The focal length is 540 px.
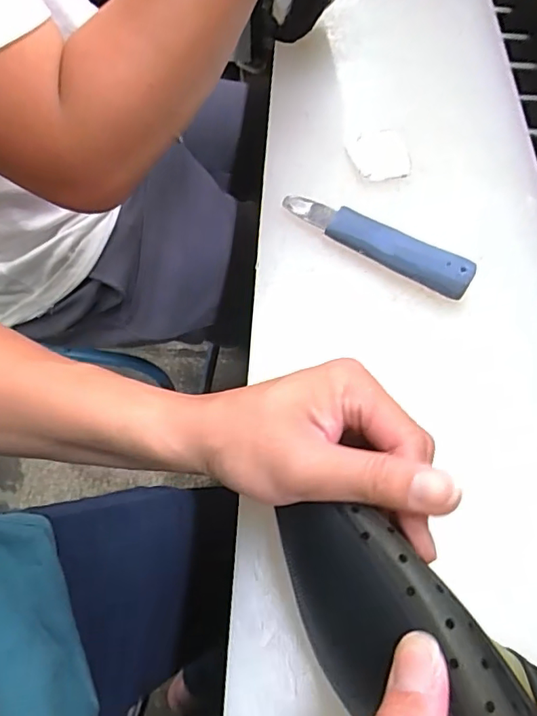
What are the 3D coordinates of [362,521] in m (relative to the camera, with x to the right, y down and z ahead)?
(0.043, 0.074, 0.245)

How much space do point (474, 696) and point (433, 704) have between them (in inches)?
0.96

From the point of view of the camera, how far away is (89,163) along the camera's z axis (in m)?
0.346

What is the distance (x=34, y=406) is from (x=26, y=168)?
0.522ft

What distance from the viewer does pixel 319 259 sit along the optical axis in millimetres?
417

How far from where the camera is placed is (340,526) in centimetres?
24.6

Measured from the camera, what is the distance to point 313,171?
0.469m

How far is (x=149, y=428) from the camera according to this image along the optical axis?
283 millimetres

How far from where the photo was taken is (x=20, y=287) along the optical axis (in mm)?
545

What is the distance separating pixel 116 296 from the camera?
0.572m

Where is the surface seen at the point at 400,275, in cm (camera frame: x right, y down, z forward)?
(9.9, -6.2, 40.4)

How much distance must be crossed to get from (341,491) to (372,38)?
0.550m

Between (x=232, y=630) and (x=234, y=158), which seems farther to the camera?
(x=234, y=158)

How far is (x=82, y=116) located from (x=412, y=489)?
286 millimetres

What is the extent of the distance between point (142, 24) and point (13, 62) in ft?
0.250

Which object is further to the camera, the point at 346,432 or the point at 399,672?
the point at 346,432

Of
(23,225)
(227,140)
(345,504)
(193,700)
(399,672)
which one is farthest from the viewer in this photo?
(193,700)

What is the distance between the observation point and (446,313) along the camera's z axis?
40.1 centimetres

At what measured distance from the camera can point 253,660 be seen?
0.930 ft

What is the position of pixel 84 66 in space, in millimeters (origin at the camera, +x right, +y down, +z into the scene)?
(-106, -167, 310)

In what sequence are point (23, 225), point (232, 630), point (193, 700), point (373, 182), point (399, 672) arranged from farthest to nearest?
point (193, 700)
point (23, 225)
point (373, 182)
point (232, 630)
point (399, 672)

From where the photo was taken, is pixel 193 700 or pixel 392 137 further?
pixel 193 700

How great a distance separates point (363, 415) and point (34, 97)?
265 mm
